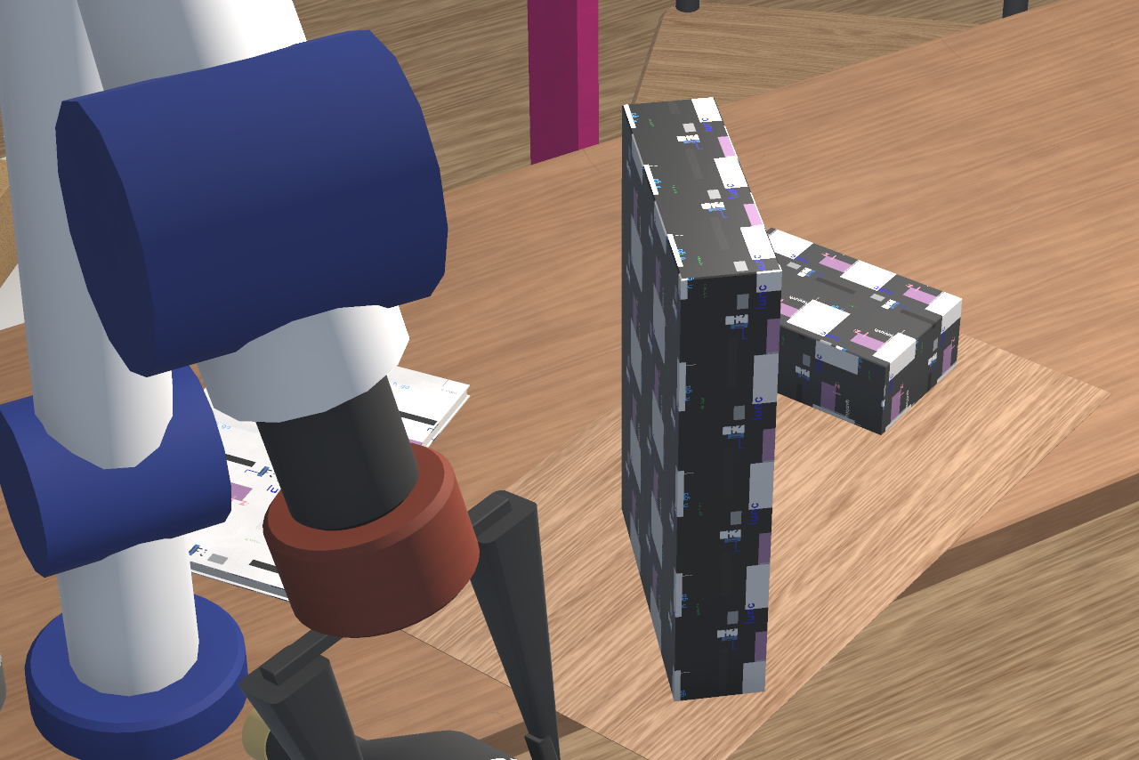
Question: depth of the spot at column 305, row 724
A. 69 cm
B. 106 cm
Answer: B

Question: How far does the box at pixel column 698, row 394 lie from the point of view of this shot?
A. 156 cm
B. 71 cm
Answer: A

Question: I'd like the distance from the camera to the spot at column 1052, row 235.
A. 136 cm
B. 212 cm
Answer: B

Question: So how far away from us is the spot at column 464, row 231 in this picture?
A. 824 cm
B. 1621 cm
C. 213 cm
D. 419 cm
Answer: C

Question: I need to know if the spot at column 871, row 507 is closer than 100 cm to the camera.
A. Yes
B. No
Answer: B

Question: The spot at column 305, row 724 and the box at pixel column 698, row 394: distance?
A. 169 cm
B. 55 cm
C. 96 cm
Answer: B

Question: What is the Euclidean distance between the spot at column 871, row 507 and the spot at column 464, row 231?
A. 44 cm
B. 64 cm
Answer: A

